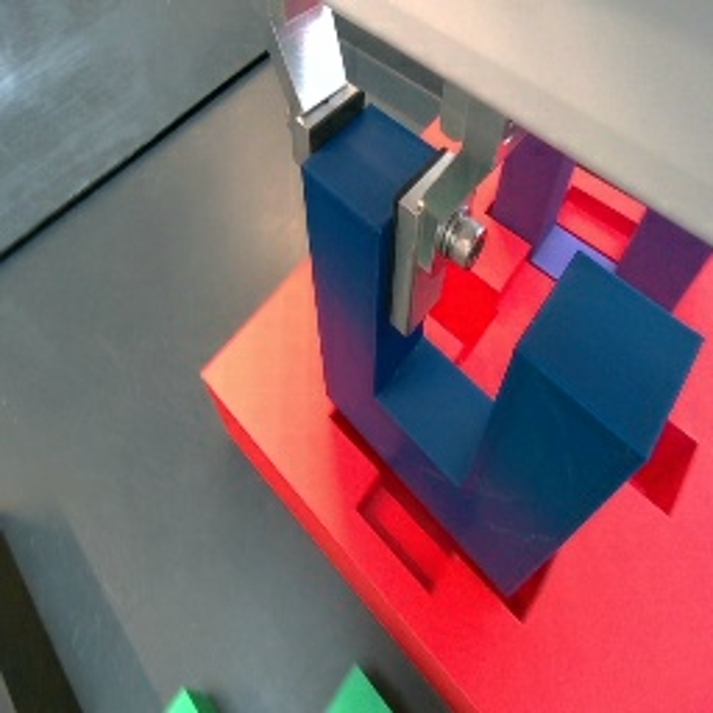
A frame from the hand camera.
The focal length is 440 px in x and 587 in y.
- depth reading for point column 160, row 505: 10 inches
- point column 48, row 513 or point column 96, row 229 in front: Point column 48, row 513
- point column 630, row 218 z-depth: 10 inches
- line length point column 96, row 229 to point column 160, row 505: 8 inches
